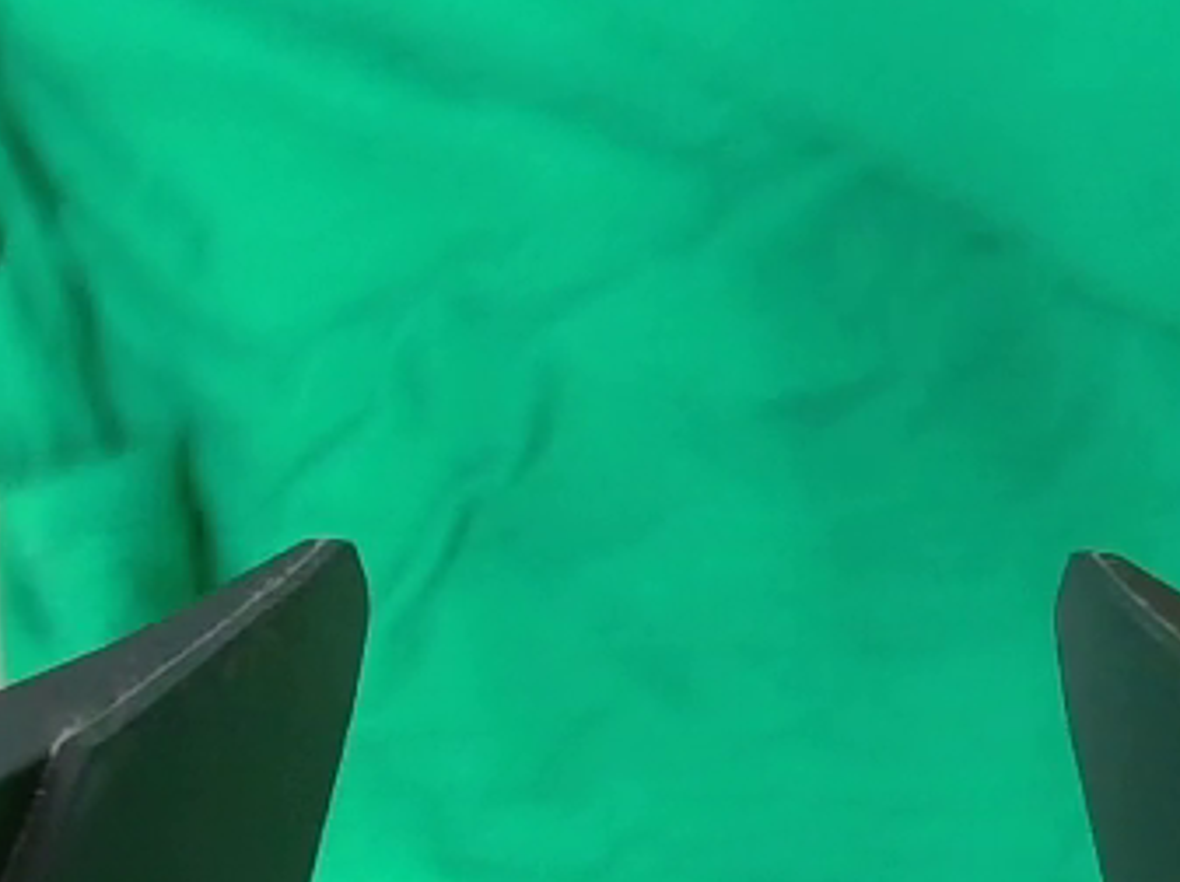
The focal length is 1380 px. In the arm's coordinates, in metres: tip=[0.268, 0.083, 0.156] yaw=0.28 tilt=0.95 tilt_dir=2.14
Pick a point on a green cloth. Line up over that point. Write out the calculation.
Green cloth: pixel (726, 127)
Going straight down, the gripper lands at: (972, 529)
Offset right in the image ~ -0.052 m
Offset up in the image ~ 0.086 m
Image right, in the arm's axes = (cos(yaw), sin(yaw)) = (cos(0.28), sin(0.28)) = (0.961, 0.276)
Image up, in the arm's axes = (-sin(yaw), cos(yaw)) = (-0.276, 0.961)
Move = offset right * image right + offset up * image up = -0.052 * (0.961, 0.276) + 0.086 * (-0.276, 0.961) = (-0.074, 0.068) m
Goal = tip + move = (0.268, 0.083) + (-0.074, 0.068) = (0.194, 0.151) m
Distance to move = sqrt((-0.074)**2 + 0.068**2) = 0.100 m
Already lined up (within 0.02 m)? 0.100 >= 0.02, so no
